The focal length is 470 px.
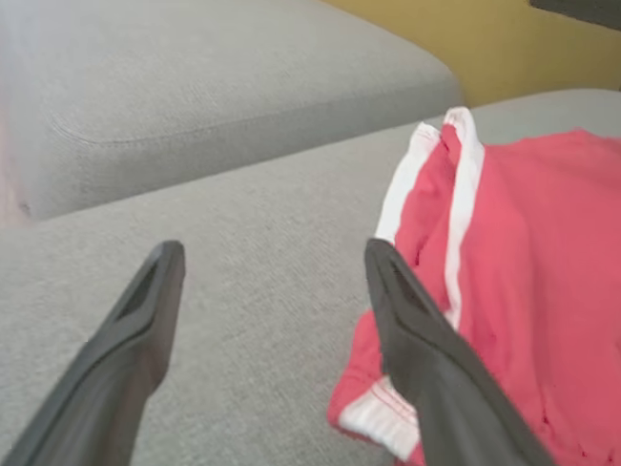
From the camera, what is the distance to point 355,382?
14.0 centimetres

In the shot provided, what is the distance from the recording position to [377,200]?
0.30 metres

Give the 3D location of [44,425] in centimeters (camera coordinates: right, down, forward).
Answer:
(-3.6, 2.6, 6.0)

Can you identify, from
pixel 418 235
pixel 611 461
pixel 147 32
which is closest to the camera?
pixel 611 461

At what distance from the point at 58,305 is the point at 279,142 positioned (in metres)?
0.33

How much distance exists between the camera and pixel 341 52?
0.59m

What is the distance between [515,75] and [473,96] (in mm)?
63

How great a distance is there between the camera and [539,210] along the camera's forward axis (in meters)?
0.25

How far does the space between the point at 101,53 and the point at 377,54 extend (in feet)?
1.12

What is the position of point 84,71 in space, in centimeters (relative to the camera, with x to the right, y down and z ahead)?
(-24.8, -17.8, 48.5)

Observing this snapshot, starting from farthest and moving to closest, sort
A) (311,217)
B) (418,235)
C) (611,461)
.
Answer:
(311,217), (418,235), (611,461)

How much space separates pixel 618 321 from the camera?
17.7 centimetres

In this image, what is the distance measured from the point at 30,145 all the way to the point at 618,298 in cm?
52.3

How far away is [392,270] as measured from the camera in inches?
3.75

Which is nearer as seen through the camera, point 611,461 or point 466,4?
point 611,461

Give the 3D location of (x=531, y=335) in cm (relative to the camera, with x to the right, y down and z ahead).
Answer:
(6.6, 3.1, 14.6)

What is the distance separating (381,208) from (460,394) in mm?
225

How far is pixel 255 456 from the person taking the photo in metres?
0.16

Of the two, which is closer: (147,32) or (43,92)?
(43,92)

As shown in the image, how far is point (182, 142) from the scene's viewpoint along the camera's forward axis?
0.44 meters

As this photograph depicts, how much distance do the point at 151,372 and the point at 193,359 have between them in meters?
0.12

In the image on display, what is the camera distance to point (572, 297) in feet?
0.62

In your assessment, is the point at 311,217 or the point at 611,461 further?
the point at 311,217
